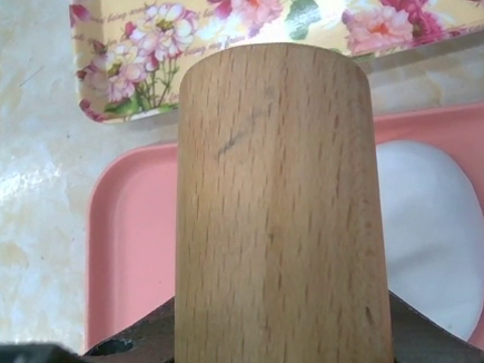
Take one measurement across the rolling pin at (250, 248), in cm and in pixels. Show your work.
True size ≈ 3.4 cm
Edges: (177, 248), (383, 248)
Size in pixels = 383 − 177 = 206 px
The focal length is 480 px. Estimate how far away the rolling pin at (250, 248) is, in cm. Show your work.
Depth = focal length × true size / size in pixels = 480 × 3.4 / 206 = 7.9 cm
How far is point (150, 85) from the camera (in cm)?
26.5
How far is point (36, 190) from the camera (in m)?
0.28
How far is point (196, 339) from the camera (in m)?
0.07
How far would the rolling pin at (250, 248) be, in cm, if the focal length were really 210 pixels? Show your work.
Depth = focal length × true size / size in pixels = 210 × 3.4 / 206 = 3.5 cm
